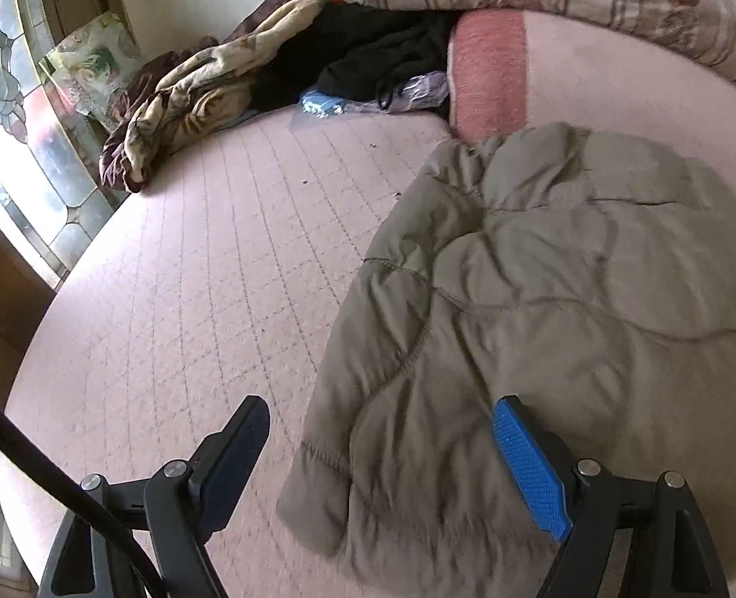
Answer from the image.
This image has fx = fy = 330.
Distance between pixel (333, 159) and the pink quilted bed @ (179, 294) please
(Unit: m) That's roughly 0.23m.
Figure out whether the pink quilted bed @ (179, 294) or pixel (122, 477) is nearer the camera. Pixel (122, 477) is closer to the camera.
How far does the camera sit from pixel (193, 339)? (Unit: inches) Approximately 10in.
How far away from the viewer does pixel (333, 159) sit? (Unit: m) Approximately 0.37m.
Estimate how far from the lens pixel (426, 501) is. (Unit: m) Roughly 0.10m from the viewpoint.
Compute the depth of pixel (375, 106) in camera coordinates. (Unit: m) I'd estimate 0.43m.
